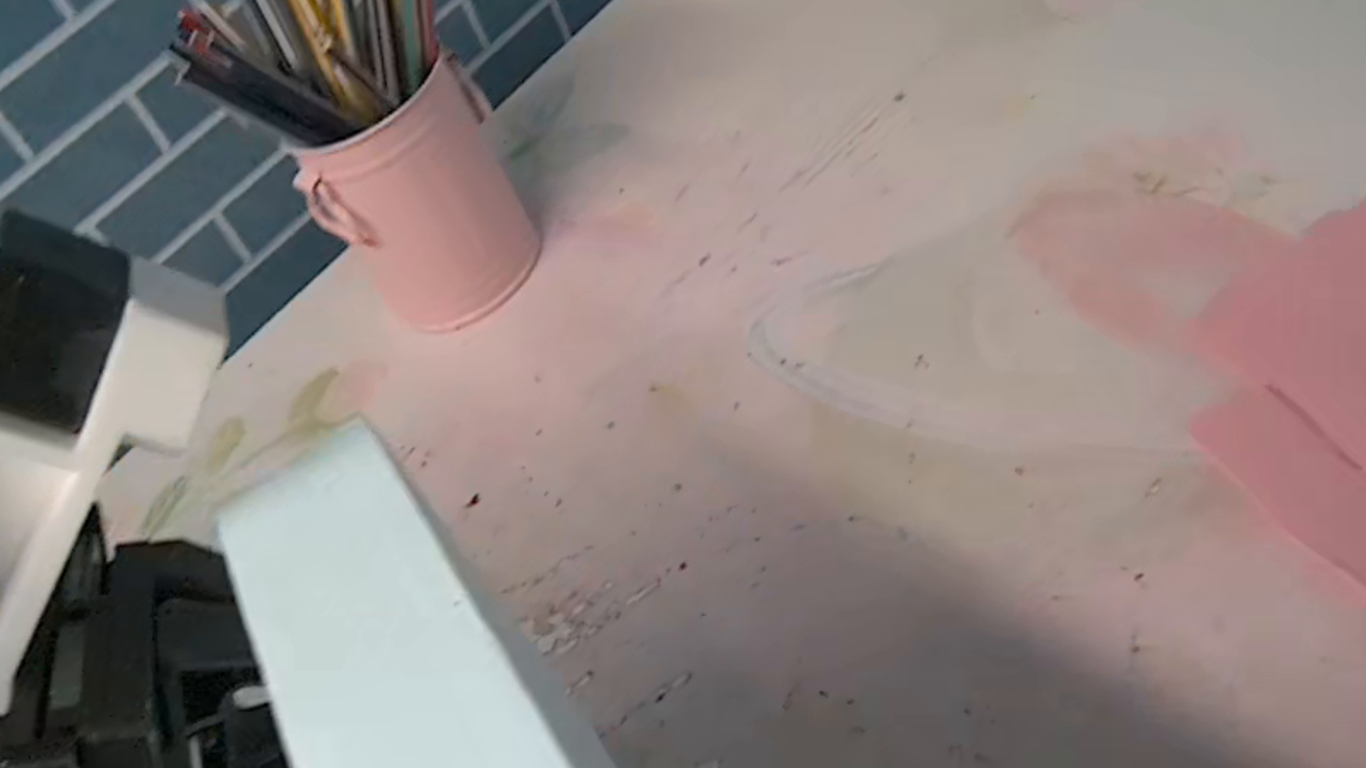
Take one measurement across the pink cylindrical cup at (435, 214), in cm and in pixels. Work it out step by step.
Real size ≈ 11.0 cm
Opposite edges: (376, 126), (497, 306)
Size in pixels = √((497 - 376)² + (306 - 126)²) = 217 px
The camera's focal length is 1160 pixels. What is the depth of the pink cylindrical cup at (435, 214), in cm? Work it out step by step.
Distance = focal length · real size / size in pixels = 1160 · 11.0 / 217 = 58.8 cm
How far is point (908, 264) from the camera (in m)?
0.53
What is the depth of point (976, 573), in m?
0.42
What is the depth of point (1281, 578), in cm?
37.5
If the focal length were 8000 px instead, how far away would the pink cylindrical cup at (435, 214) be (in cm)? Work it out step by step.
Distance = focal length · real size / size in pixels = 8000 · 11.0 / 217 = 405.5 cm
